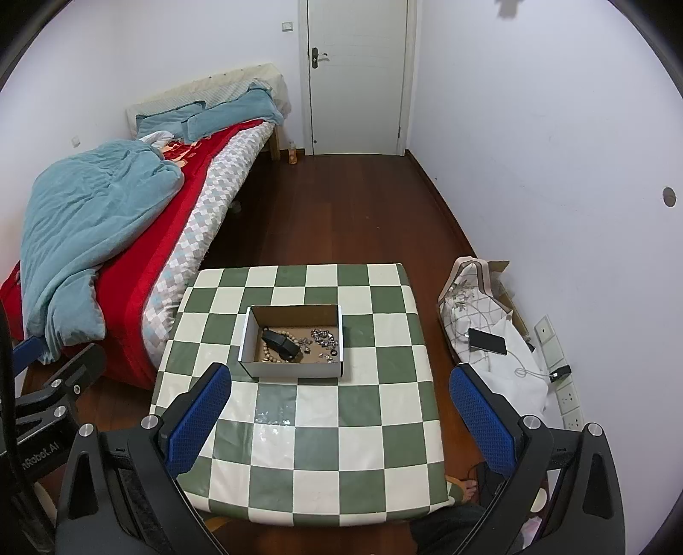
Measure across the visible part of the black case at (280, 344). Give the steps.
Real size ≈ 7.9 cm
Opposite edges: (262, 331), (296, 356)
Size in pixels = √((296 − 262)² + (356 − 331)²) = 42 px
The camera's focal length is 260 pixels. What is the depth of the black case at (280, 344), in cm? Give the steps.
Depth = focal length × real size / size in pixels = 260 × 7.9 / 42 = 48.9 cm
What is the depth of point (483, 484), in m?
0.611
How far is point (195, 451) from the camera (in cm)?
7.0
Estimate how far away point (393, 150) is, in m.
2.178
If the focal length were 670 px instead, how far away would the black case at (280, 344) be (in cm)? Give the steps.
Depth = focal length × real size / size in pixels = 670 × 7.9 / 42 = 126.0 cm
